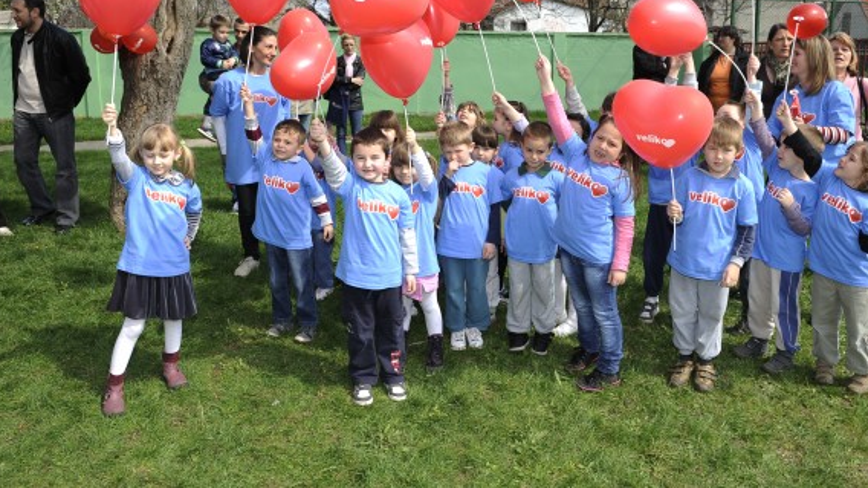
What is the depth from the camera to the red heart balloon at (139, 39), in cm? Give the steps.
Edge pixels: (122, 46), (154, 28)
True size across the view ≈ 28.5 cm
Size in the image = √((154 − 122)² + (46 − 28)²) = 37 px
Focal length ≈ 720 px
Depth = focal length × true size / size in the image = 720 × 28.5 / 37 = 554.6 cm
